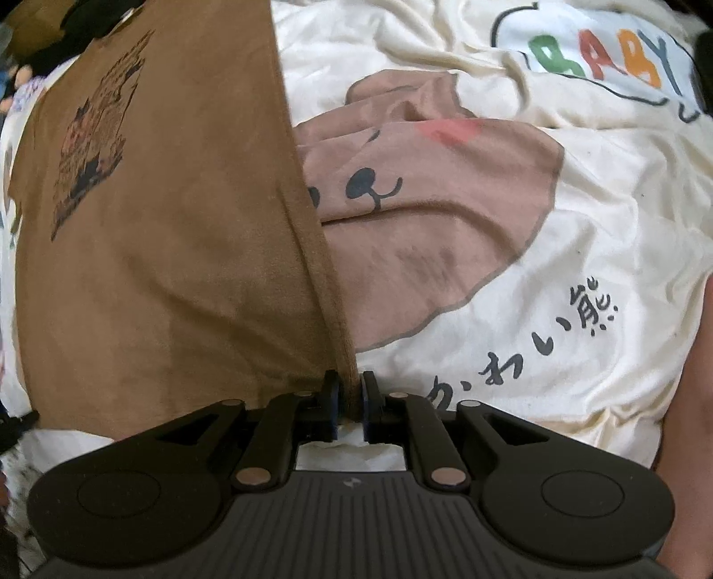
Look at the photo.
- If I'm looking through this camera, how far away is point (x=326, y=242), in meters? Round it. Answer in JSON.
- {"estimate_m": 0.16}
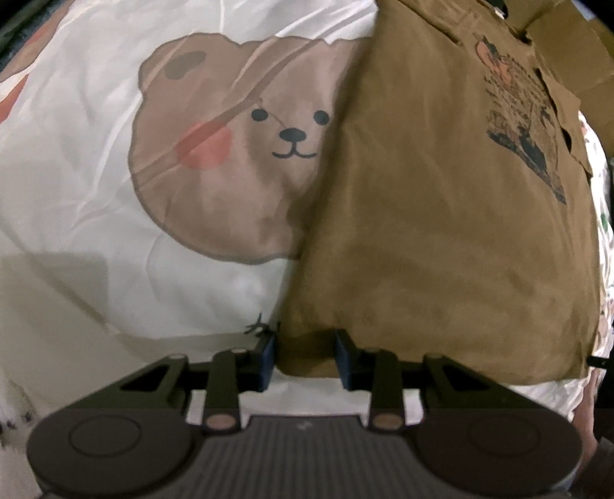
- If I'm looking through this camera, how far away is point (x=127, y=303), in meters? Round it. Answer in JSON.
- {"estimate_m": 0.15}
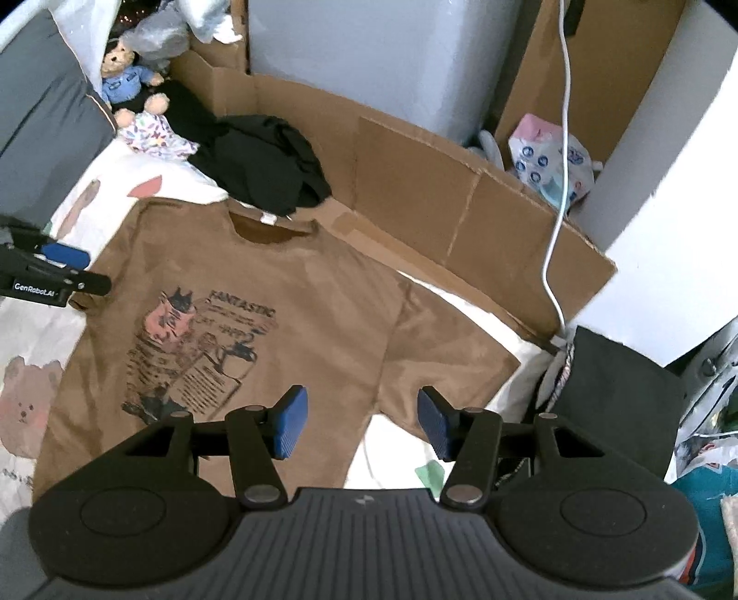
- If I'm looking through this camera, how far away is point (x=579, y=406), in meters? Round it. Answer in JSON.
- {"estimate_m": 0.36}
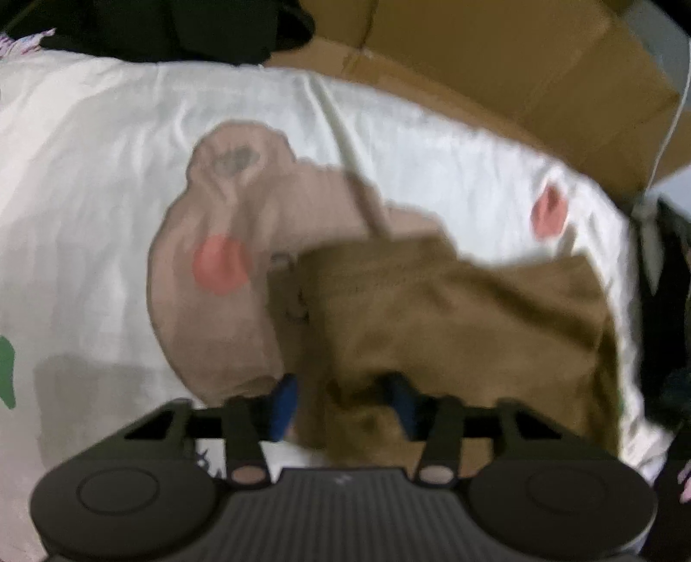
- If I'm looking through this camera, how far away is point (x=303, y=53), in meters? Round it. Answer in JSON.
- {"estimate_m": 0.27}
